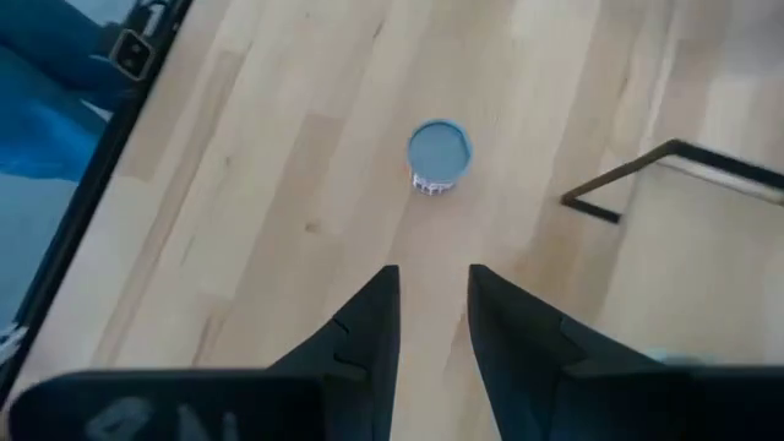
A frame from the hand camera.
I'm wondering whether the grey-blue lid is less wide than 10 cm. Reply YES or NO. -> YES
